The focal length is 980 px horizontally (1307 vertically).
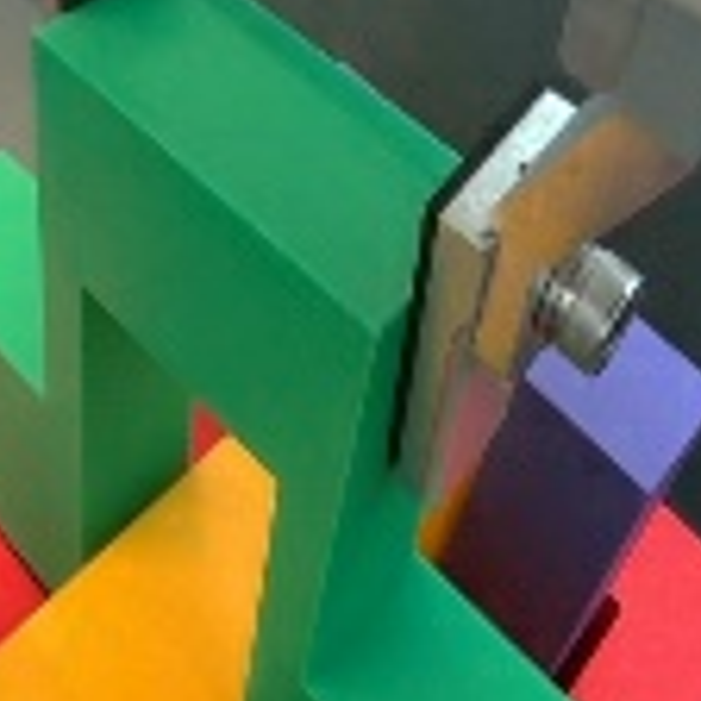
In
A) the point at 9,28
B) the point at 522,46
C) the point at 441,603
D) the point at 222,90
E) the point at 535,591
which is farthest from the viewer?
the point at 9,28

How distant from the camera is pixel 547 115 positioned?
11.6 centimetres

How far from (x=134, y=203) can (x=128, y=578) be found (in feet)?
0.203

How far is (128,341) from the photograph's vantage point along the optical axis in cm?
16.7

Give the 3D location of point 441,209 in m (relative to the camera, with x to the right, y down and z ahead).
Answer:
(0.010, -0.011, 0.111)

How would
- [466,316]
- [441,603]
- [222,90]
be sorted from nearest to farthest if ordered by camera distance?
[466,316] → [222,90] → [441,603]

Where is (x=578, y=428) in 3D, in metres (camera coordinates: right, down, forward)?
(0.041, 0.011, 0.186)

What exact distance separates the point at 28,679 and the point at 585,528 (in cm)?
10.6

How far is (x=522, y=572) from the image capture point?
0.679 feet

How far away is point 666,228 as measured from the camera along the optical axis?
1.052 feet

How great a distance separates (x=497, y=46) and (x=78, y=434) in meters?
0.220

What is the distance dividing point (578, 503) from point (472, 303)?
0.290 feet

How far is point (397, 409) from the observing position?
0.129 metres

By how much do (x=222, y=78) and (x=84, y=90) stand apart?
0.019 m

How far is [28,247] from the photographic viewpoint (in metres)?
0.190

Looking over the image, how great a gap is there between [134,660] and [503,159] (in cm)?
9.5

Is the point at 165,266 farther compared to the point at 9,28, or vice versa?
the point at 9,28

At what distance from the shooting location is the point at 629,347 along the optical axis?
0.658ft

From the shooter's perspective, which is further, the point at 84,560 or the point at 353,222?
the point at 84,560

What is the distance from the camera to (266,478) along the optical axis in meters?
0.195

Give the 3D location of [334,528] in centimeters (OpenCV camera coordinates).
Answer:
(-0.2, 1.8, 13.3)

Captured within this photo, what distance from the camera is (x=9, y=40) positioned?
38.6 cm

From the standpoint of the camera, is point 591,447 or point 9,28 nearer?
point 591,447
